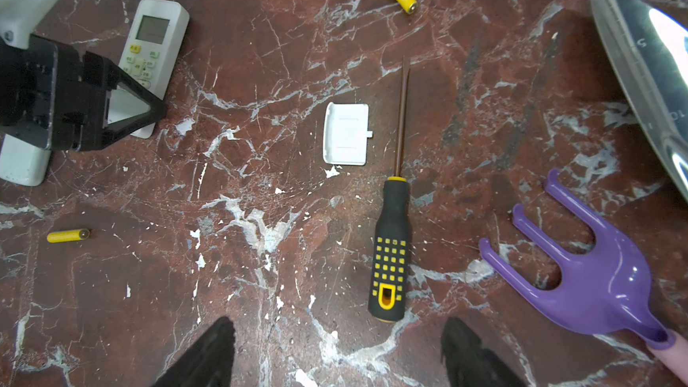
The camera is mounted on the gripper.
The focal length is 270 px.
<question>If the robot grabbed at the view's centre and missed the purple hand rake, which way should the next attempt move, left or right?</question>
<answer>right</answer>
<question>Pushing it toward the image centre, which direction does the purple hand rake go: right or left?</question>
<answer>left</answer>
